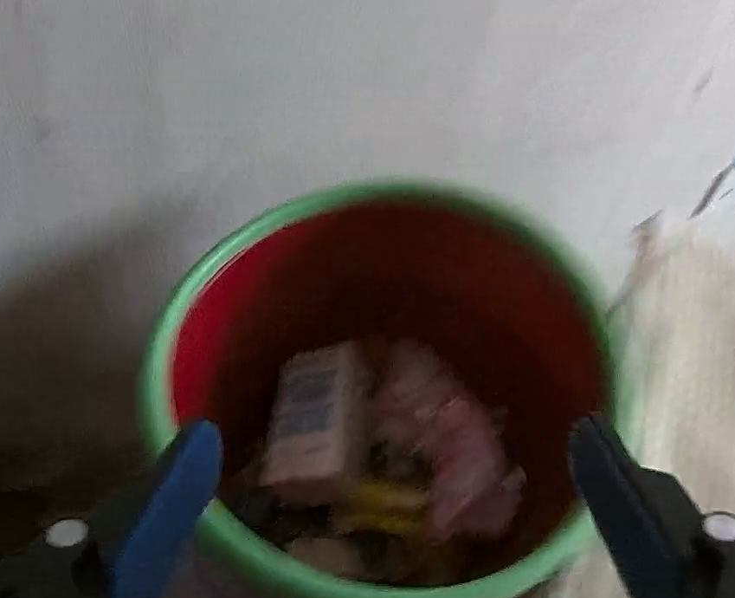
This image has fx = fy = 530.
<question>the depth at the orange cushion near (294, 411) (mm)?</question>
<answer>not visible</answer>
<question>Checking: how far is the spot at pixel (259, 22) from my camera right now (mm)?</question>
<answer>266 millimetres</answer>
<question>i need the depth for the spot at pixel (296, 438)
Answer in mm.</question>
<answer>335 millimetres</answer>
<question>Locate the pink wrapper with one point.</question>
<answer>(453, 439)</answer>
